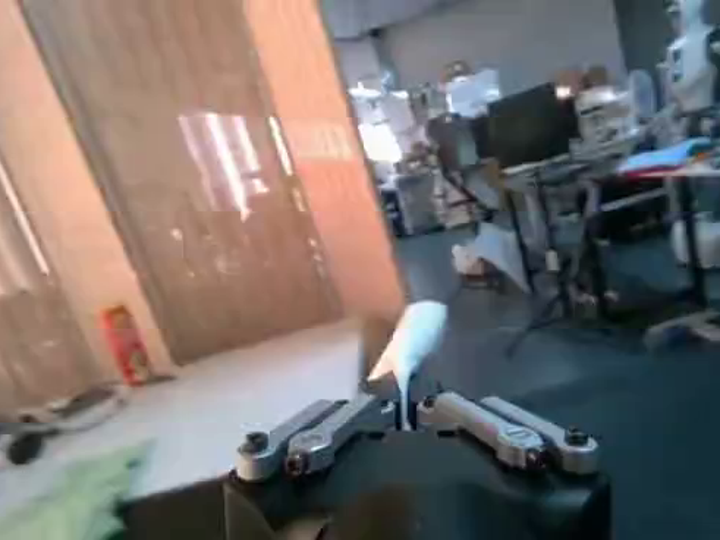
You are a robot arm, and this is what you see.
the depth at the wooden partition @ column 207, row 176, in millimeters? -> 1378 mm.
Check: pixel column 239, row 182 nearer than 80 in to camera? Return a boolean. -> True
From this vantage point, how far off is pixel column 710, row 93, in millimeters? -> 2595 mm.
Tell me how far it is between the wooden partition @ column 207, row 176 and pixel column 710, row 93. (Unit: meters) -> 2.76 m.
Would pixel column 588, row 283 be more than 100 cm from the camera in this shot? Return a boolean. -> True
